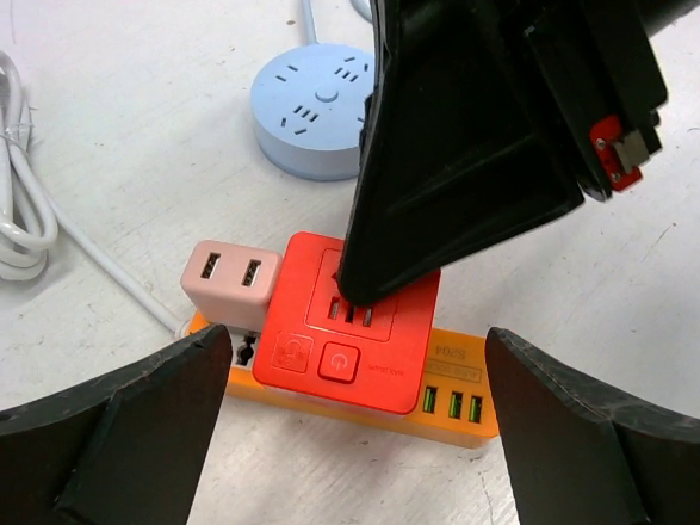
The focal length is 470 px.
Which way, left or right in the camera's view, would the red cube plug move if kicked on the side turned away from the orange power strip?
right

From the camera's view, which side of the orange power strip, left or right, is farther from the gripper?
right

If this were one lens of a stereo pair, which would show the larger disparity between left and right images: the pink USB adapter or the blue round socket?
the pink USB adapter

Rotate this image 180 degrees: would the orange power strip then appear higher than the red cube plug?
yes

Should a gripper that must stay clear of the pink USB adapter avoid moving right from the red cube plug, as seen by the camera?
no

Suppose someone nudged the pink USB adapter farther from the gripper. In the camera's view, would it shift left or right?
left

